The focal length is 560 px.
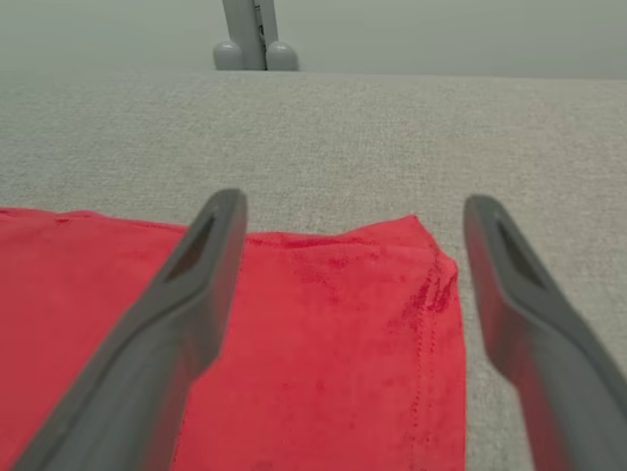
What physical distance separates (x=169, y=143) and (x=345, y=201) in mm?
118

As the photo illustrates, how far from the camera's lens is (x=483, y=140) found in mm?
303

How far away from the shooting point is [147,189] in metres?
0.290

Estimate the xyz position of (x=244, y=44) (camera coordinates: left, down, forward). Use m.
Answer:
(0.090, -0.247, 0.703)

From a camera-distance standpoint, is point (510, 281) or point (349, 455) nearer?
point (510, 281)

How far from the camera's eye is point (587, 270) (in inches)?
9.04

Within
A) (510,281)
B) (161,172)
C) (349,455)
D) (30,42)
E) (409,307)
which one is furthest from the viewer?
(30,42)

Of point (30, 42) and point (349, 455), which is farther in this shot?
point (30, 42)

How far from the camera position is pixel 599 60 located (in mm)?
614

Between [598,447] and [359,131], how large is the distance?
0.885ft

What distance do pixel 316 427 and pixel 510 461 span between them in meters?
0.064

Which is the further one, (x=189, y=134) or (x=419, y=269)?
(x=189, y=134)

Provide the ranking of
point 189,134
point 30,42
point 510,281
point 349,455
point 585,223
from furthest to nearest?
point 30,42
point 189,134
point 585,223
point 349,455
point 510,281

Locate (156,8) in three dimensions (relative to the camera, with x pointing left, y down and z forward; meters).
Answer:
(0.199, -0.286, 0.685)

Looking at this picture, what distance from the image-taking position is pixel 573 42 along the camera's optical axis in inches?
23.80

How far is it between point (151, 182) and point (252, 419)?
0.149m

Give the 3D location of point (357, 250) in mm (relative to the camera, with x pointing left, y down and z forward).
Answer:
(-18, 6, 234)

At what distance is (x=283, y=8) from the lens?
2.148 feet

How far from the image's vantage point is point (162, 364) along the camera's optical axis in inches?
3.01

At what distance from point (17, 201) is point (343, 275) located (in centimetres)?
17.9

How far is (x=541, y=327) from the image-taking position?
78 millimetres

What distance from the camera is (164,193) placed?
0.943ft

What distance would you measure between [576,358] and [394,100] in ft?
0.979
